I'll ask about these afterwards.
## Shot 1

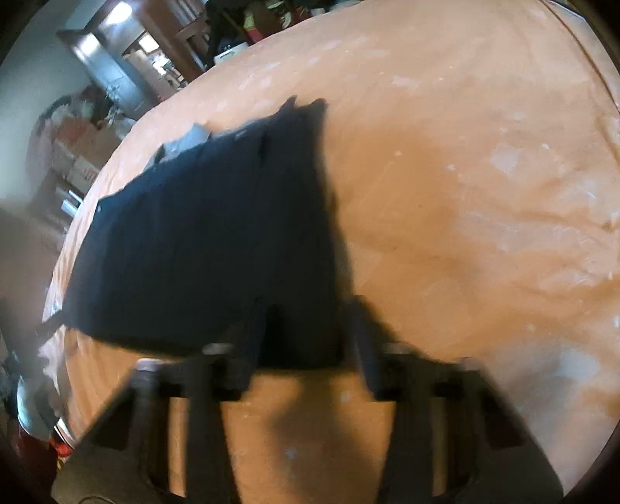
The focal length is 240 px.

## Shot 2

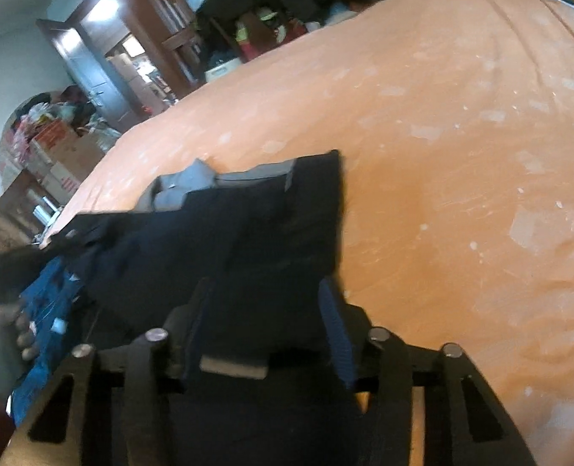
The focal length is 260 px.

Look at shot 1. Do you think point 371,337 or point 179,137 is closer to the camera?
Point 371,337.
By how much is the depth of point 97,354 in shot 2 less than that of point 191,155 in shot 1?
0.211 metres.
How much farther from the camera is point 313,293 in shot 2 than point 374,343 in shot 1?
0.112 metres.
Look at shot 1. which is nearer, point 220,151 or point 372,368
Point 372,368.
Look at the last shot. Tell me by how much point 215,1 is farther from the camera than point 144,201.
About 0.598 metres.
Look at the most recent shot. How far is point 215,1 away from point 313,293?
About 1.609 metres.
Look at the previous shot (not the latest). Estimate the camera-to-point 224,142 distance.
About 0.256 metres.
